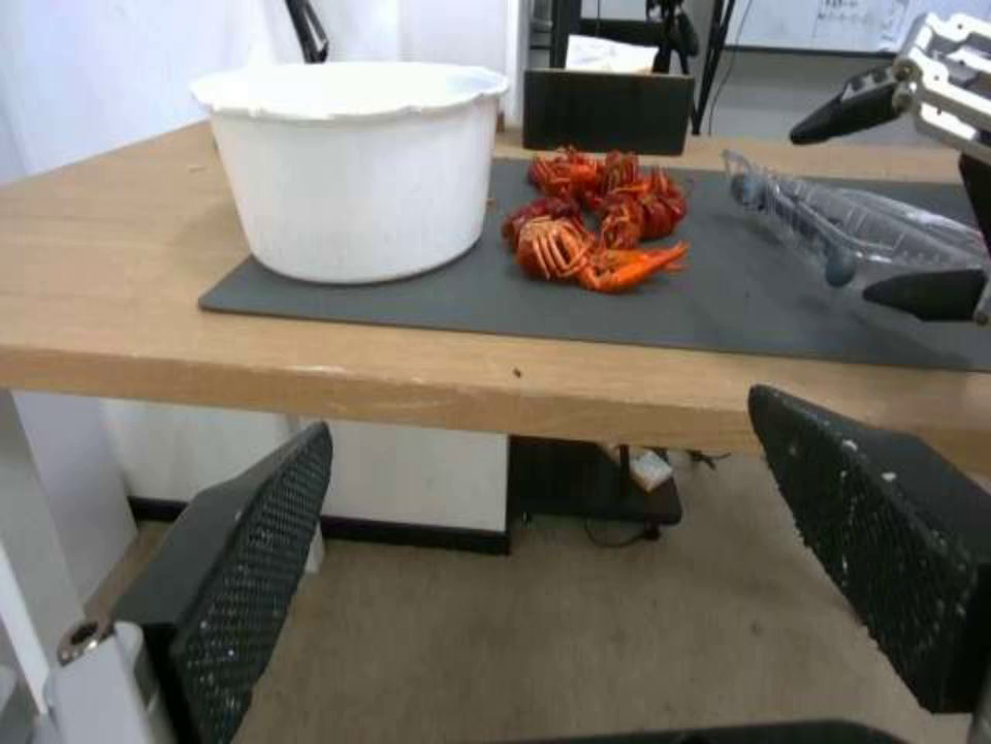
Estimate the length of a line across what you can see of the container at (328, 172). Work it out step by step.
Real size ≈ 18.5 cm
Opposite edges: (226, 172), (488, 172)
Size in the image = 488 - 226 = 262 px
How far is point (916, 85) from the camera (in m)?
0.22
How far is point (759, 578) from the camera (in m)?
1.19
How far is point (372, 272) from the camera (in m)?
0.35
